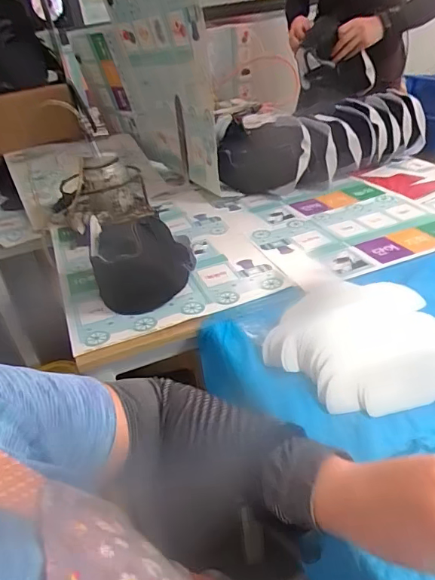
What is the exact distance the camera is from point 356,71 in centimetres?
144.3

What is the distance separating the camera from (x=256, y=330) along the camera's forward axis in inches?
26.28

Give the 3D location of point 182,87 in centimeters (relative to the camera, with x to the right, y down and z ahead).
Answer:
(-8.1, -45.4, 101.2)

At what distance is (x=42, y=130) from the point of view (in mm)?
1215

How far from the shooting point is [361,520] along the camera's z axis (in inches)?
11.85

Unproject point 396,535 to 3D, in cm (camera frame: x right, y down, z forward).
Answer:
(11.9, 16.4, 28.5)

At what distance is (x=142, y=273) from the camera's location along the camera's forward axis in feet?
2.43

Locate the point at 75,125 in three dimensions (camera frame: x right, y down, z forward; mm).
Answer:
(-386, -445, 1206)

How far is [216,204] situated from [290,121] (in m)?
0.27

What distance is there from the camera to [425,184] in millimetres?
1108

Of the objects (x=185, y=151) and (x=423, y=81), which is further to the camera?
(x=423, y=81)

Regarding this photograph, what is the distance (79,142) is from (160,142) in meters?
0.23

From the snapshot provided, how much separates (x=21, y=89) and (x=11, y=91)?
0.082ft

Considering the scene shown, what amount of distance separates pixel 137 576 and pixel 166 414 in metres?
0.16

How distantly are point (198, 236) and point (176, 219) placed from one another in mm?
106

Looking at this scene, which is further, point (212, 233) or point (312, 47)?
point (312, 47)

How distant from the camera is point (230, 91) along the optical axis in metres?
1.90

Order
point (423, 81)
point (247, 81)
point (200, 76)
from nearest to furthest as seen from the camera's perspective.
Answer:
point (200, 76) < point (247, 81) < point (423, 81)

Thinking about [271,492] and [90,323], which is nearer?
[271,492]

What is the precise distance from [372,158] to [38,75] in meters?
0.93

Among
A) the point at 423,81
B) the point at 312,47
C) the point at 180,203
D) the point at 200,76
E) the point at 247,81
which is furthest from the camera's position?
the point at 423,81

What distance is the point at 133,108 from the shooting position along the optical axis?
1213mm

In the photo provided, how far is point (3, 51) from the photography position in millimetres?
1152
